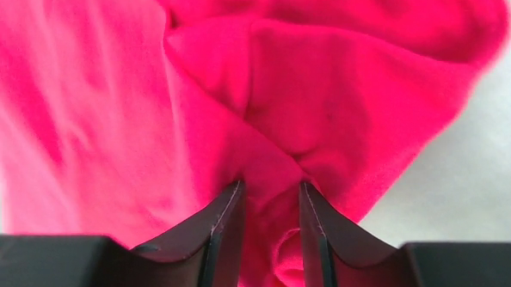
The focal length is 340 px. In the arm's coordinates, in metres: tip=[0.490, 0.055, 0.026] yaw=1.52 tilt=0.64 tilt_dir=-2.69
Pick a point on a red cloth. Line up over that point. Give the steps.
Red cloth: at (170, 72)
Going straight down, the gripper lands at: (270, 190)
Offset right in the image ≈ -0.039 m
Offset up in the image ≈ 0.051 m
Image right, in the arm's axes = (cos(yaw), sin(yaw)) = (cos(1.52), sin(1.52)) = (0.051, 0.999)
Image up, in the arm's axes = (-sin(yaw), cos(yaw)) = (-0.999, 0.051)
Move = offset right × image right + offset up × image up = -0.039 × (0.051, 0.999) + 0.051 × (-0.999, 0.051) = (-0.053, -0.036) m
Goal = tip + move = (0.490, 0.055) + (-0.053, -0.036) = (0.437, 0.019) m
Distance to move = √((-0.053)² + (-0.036)²) = 0.064 m
Lined up before moving (within 0.02 m)? 0.064 ≥ 0.02, so no
